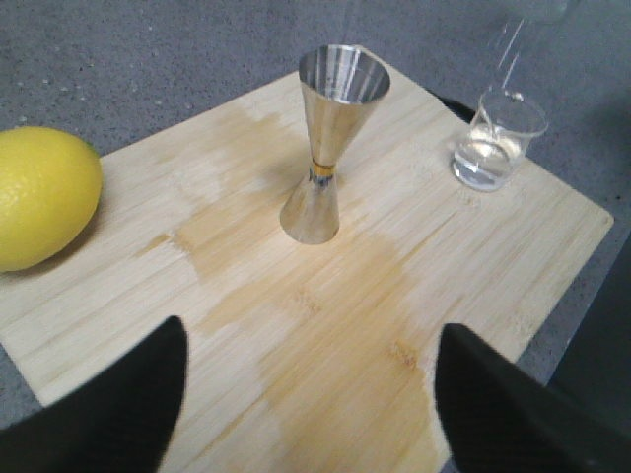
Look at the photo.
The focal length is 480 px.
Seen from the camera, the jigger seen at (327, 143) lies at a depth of 26 cm.
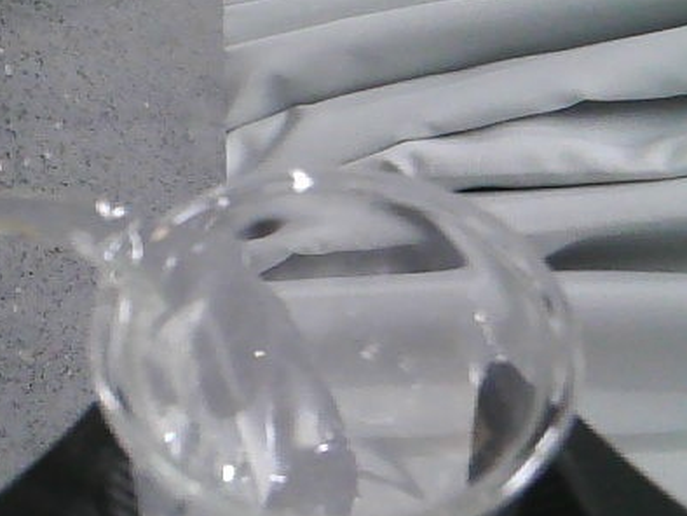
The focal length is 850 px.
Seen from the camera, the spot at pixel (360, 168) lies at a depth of 57 cm.
